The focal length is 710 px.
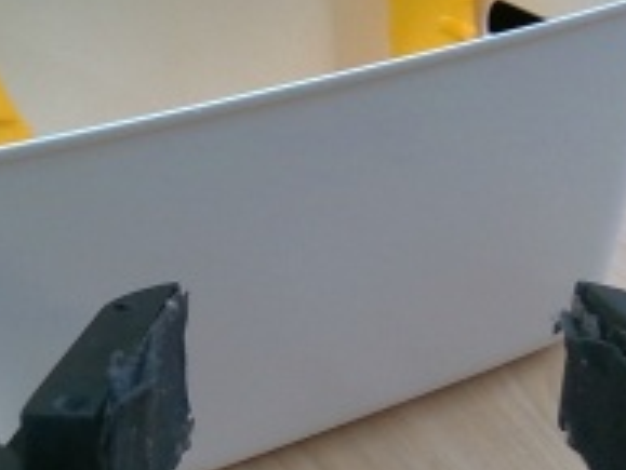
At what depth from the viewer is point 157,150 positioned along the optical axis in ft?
0.545

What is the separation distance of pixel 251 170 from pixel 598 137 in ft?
0.401

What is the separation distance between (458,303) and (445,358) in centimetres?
2.7

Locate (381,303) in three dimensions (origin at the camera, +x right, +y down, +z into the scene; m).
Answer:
(0.023, 0.023, 0.233)

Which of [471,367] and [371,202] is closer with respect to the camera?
[371,202]

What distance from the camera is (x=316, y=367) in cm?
23.8

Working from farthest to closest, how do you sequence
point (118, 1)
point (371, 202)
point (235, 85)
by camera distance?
point (235, 85)
point (118, 1)
point (371, 202)

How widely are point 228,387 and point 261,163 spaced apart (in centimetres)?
8.1

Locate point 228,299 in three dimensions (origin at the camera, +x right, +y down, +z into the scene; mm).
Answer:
(-24, 19, 204)

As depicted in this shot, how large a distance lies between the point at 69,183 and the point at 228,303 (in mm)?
62

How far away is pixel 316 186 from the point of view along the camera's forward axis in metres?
0.194

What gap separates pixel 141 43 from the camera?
335mm

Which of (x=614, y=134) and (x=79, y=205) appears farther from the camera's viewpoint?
(x=614, y=134)

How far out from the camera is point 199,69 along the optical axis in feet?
1.149

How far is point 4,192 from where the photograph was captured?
0.514 ft

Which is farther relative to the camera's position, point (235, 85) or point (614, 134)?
point (235, 85)

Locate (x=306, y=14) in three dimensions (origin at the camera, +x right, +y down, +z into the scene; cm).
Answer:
(-0.3, -10.8, 35.7)

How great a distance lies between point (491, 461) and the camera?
0.253 metres

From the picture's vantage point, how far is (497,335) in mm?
271

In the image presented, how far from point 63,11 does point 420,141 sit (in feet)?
0.627

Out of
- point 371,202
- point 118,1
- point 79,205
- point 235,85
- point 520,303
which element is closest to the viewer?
point 79,205

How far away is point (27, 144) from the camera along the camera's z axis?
0.153m

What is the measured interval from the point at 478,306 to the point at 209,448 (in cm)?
10.9
